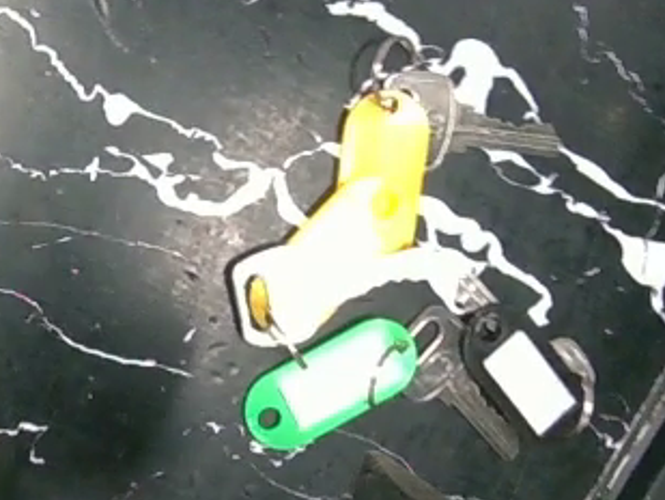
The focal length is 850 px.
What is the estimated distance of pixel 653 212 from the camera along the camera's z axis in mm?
256

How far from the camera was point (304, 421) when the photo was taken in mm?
221

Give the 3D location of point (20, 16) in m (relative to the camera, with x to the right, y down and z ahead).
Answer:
(-0.070, -0.053, 0.188)

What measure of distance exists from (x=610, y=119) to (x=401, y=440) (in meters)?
0.10

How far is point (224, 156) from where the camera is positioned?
0.685 feet

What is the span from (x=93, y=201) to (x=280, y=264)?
0.05 meters

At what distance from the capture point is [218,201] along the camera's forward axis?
0.687ft

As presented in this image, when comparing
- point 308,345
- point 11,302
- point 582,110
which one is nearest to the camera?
point 11,302

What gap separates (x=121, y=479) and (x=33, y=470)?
0.075 ft

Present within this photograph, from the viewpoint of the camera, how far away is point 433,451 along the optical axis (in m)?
0.24

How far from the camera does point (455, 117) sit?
0.23 metres

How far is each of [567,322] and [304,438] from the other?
0.271 feet

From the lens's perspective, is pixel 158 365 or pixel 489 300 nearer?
pixel 158 365

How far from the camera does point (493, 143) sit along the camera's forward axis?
0.765 feet

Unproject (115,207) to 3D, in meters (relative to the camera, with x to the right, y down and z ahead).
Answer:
(-0.052, -0.010, 0.200)

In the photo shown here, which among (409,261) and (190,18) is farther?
(409,261)

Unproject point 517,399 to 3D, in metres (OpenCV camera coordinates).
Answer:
(0.051, 0.042, 0.243)

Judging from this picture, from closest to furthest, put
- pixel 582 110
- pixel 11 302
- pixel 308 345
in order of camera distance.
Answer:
pixel 11 302 → pixel 308 345 → pixel 582 110

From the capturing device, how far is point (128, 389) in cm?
20.6

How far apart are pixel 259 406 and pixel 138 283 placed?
45 millimetres

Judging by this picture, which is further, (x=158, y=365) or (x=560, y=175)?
(x=560, y=175)

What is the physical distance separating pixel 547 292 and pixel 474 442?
0.05 m

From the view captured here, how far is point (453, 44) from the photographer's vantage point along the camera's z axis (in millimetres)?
227
